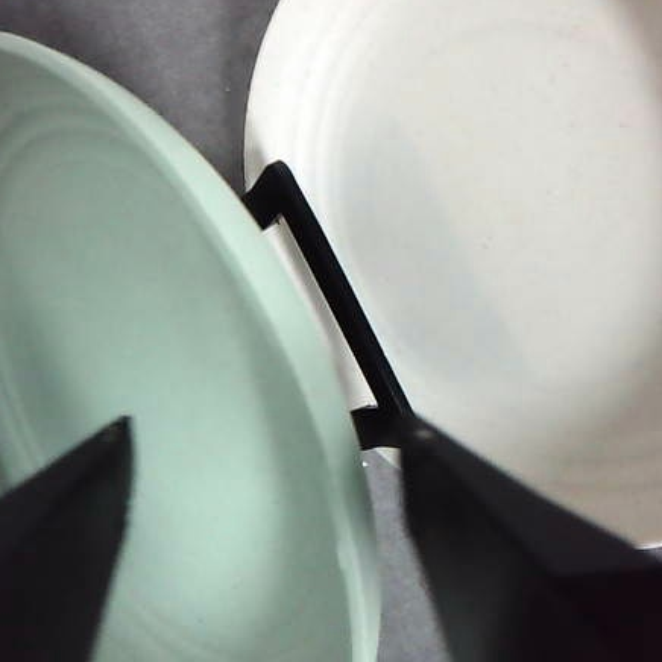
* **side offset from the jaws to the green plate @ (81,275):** left 5.3 cm
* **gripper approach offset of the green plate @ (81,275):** 7.4 cm
